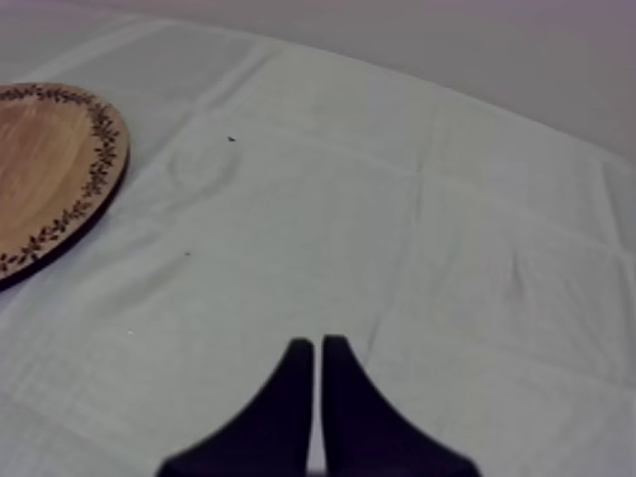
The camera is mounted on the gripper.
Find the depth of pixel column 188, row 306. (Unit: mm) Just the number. 302
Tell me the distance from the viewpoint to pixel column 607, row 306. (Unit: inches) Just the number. 14.5
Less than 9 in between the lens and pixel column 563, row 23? nope
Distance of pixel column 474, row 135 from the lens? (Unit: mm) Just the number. 511
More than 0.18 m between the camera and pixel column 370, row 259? yep
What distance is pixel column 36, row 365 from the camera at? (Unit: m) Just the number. 0.247
